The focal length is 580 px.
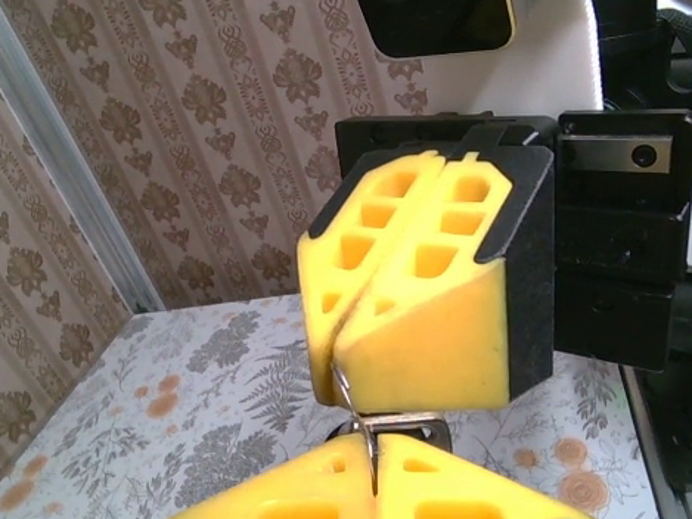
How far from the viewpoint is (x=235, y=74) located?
0.766 meters

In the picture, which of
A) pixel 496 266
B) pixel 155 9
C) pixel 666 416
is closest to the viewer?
pixel 496 266

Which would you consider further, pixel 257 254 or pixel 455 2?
pixel 257 254

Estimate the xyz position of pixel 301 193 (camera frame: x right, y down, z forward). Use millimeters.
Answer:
(-64, -96, 844)

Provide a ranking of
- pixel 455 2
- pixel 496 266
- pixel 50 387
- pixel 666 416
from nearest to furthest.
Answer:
pixel 496 266 → pixel 455 2 → pixel 666 416 → pixel 50 387

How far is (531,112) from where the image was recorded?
0.526ft

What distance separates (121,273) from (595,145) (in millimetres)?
940

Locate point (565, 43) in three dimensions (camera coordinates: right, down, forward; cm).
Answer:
(5.7, -5.6, 14.6)

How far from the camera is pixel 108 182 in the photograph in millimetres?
906

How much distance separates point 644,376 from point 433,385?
478 mm

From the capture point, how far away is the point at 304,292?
122 mm

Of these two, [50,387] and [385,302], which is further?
[50,387]

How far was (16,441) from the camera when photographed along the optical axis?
2.520ft

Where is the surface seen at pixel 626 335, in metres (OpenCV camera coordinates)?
(0.076, 0.020, 0.152)

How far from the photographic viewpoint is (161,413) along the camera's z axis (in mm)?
714

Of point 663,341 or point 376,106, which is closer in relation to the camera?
point 663,341

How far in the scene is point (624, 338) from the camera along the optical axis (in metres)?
0.152

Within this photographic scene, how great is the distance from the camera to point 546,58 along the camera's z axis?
0.492 feet

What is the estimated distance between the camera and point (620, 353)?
0.155m

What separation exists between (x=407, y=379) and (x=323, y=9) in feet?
2.202

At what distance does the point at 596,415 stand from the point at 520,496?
51.2cm

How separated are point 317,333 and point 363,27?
0.659 meters

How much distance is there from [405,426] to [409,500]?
0.147 feet
